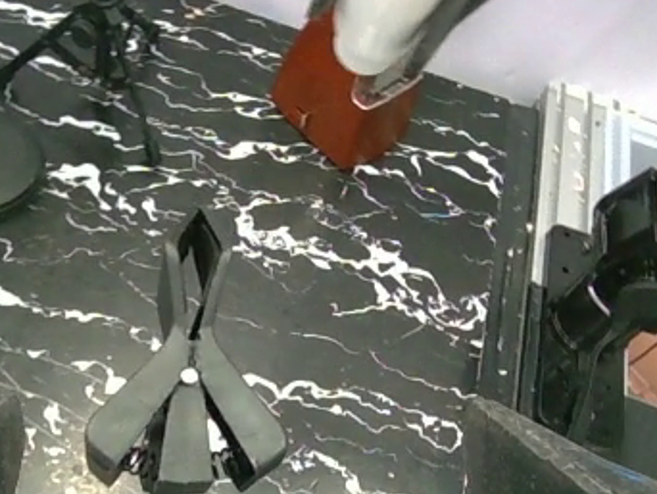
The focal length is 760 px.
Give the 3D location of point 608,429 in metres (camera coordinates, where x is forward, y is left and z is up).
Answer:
(0.589, -0.214, -0.141)

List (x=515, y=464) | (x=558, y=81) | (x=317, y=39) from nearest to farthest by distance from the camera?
(x=515, y=464) → (x=317, y=39) → (x=558, y=81)

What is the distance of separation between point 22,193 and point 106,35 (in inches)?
5.49

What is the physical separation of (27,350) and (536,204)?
464 millimetres

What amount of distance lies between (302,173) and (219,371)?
0.477 meters

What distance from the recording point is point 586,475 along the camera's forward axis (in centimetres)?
10.2

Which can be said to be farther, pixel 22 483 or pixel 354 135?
pixel 354 135

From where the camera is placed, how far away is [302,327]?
22.50 inches

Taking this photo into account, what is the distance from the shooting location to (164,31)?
28.31 inches

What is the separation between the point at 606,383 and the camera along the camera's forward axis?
61.3 centimetres

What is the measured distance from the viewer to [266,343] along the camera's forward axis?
55.5 centimetres

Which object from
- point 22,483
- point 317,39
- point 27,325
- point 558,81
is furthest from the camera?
point 558,81

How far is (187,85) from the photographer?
68.6 cm

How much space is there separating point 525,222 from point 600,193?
3.65 inches

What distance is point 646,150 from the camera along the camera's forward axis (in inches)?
31.37

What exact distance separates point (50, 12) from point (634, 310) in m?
0.558

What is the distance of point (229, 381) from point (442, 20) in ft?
0.459

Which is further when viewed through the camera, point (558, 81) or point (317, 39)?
point (558, 81)

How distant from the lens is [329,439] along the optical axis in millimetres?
524

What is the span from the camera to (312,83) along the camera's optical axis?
654 mm

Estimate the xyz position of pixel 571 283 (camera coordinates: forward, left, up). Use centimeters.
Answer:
(65.6, -20.3, -3.2)

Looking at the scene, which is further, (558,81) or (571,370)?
(558,81)

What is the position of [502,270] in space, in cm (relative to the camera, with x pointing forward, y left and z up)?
(65.8, -14.6, -2.1)
